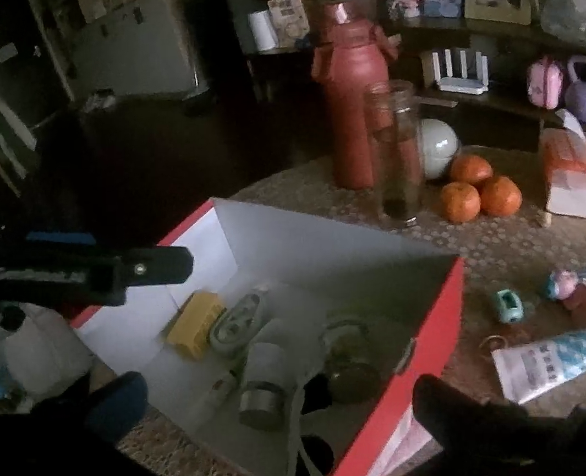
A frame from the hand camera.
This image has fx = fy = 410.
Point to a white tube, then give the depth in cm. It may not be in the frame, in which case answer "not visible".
<556, 359>, 28.2 cm
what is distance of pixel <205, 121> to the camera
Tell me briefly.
The range from the camera to pixel <205, 121> is 260.9 cm.
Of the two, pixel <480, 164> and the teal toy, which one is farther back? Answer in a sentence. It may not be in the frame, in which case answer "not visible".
Checking pixel <480, 164> against the teal toy, the farther from the camera turns out to be pixel <480, 164>.
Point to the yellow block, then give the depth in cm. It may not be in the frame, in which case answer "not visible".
<193, 324>, 40.4 cm
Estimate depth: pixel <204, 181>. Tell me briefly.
The camera is separated from pixel <204, 181> by 195.7 cm.
